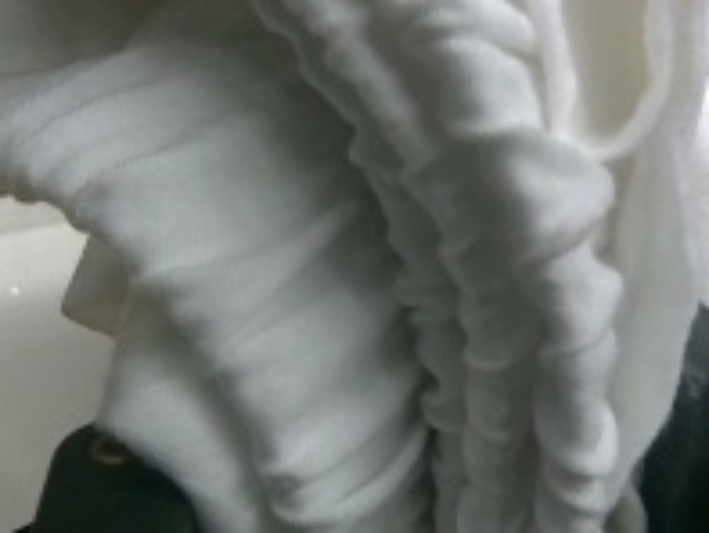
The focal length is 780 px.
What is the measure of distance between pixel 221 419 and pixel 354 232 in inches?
0.81

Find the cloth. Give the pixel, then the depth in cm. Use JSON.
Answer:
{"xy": [332, 253], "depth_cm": 7.1}

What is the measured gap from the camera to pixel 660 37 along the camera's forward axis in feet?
0.218

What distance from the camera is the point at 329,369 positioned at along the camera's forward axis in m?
0.070

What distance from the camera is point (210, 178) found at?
2.73 inches

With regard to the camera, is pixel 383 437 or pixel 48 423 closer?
pixel 383 437

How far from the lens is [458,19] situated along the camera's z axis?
5.7cm

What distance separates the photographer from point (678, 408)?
72mm

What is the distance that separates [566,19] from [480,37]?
13 mm

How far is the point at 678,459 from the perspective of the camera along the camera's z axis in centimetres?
7.2

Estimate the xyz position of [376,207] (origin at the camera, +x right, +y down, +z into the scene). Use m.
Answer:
(0.002, -0.005, 0.072)

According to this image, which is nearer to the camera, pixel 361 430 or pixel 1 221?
pixel 361 430

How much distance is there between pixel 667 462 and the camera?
7.3 cm

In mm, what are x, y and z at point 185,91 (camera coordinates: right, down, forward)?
(-15, -16, 71)

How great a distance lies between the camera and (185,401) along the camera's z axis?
0.069 m

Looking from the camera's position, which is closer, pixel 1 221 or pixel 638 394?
pixel 638 394

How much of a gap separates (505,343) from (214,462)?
28 millimetres

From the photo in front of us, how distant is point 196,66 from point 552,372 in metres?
0.041
